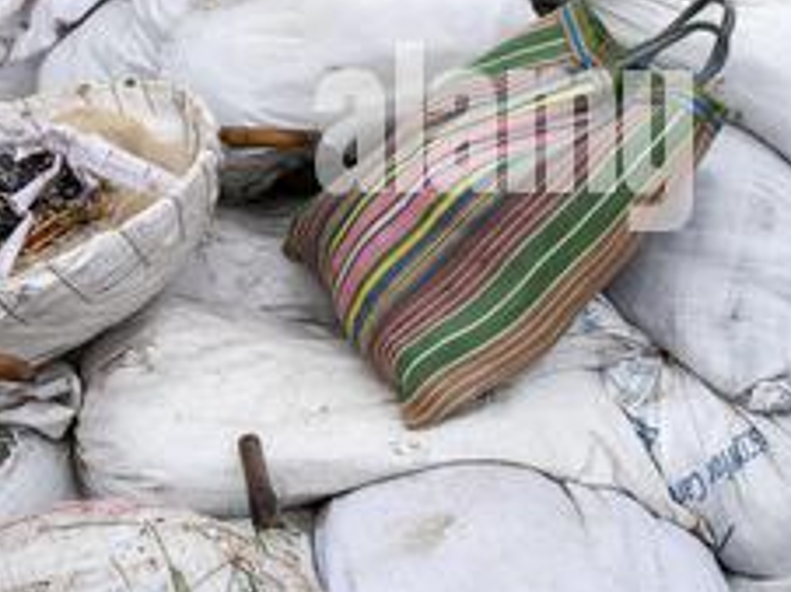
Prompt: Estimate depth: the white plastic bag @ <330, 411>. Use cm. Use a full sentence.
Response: The distance between the lens and the white plastic bag @ <330, 411> is 210 centimeters.

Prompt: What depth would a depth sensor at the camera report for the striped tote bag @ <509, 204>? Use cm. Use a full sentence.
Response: The depth of the striped tote bag @ <509, 204> is 209 centimeters.

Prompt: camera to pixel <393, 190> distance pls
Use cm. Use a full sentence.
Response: Pixel <393, 190> has a depth from the camera of 216 centimeters.

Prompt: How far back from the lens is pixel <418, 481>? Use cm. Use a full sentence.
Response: The depth of pixel <418, 481> is 204 centimeters.

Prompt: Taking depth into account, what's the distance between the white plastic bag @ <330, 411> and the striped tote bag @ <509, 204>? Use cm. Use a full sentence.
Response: In the real scene, the white plastic bag @ <330, 411> and the striped tote bag @ <509, 204> are separated by 31 centimeters, point to point.

